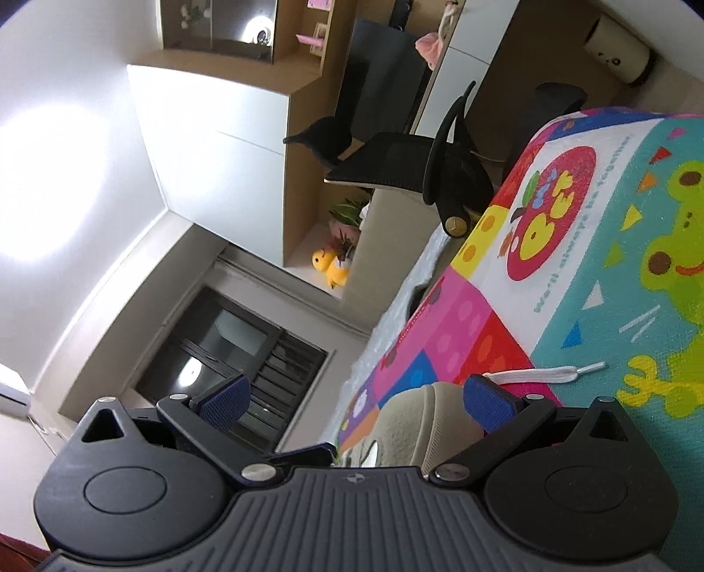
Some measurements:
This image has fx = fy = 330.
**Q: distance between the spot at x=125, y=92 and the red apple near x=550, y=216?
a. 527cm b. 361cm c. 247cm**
c

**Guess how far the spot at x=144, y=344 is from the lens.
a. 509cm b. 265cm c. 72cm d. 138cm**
b

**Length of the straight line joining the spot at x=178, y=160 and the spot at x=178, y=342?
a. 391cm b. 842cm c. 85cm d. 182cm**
d

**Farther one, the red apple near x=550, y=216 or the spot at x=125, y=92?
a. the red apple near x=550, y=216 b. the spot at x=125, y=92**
b

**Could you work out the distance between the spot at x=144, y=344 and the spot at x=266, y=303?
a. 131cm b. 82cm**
a

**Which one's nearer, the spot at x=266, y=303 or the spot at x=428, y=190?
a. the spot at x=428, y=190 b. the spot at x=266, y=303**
a

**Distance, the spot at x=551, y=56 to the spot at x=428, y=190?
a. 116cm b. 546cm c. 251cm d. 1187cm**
a

